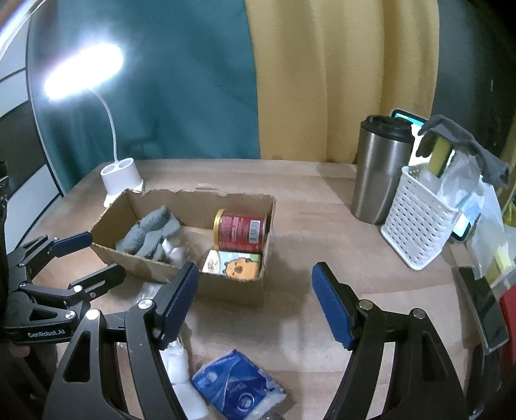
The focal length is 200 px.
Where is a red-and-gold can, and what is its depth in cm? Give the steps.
Pixel: (237, 232)
Edges: (237, 251), (241, 213)
Size in the image = sqrt((241 - 237)**2 + (251 - 213)**2) = 38 px
True size ~ 4.6 cm
Depth = focal length * true size / size in the image = 200 * 4.6 / 38 = 24.2 cm
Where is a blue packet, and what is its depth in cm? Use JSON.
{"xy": [232, 382], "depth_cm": 13.3}
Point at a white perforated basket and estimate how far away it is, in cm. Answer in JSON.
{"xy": [418, 226], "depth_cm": 19.3}
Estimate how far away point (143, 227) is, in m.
0.252
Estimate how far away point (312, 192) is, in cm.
37.1
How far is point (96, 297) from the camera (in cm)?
10.4
